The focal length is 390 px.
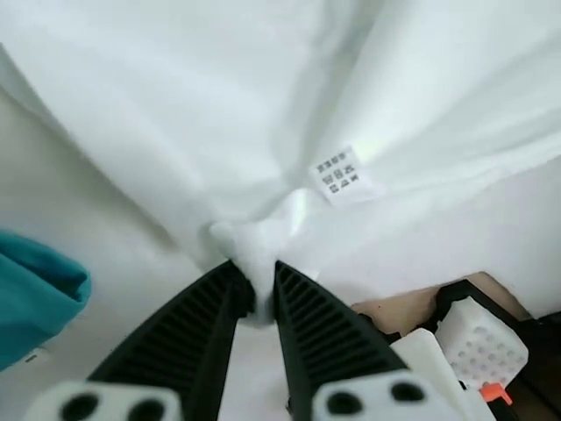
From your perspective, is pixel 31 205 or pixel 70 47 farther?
pixel 31 205

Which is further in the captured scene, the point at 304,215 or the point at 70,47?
the point at 304,215

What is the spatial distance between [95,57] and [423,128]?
0.109 meters

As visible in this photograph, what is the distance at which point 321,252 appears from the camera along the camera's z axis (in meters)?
0.156

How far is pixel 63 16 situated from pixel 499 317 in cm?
23.4

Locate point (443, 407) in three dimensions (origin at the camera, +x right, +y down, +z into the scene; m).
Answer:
(0.029, 0.035, 0.070)

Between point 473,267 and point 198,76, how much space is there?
153 millimetres

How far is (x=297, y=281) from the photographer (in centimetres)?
12.2

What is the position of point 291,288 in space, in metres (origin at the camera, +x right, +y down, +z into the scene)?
(0.003, 0.024, 0.119)

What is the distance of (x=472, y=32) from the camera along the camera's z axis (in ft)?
0.418

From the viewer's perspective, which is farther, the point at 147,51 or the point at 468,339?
the point at 468,339

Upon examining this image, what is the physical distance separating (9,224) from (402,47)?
151mm

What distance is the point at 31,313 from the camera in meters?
0.151

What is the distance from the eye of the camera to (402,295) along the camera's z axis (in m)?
0.199

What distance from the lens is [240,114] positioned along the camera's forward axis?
0.135m

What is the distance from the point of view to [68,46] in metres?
0.114

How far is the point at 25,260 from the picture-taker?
14.9 cm
